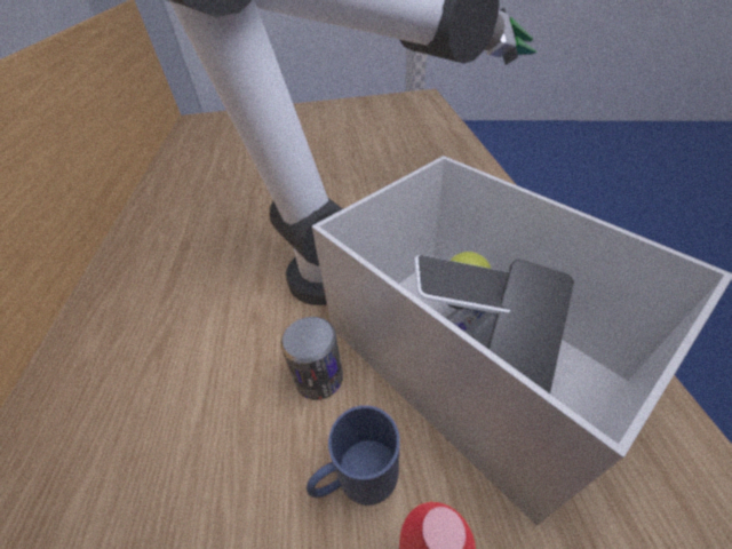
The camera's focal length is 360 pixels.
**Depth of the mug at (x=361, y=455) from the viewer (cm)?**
46.8 centimetres

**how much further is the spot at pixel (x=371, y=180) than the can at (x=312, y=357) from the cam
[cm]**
51.0 centimetres

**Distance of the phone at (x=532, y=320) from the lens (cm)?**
42.0 centimetres

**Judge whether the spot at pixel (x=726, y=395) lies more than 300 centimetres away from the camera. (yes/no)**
No

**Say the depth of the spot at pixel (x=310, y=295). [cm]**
63.8 centimetres

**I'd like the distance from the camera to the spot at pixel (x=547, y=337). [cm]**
41.2 centimetres

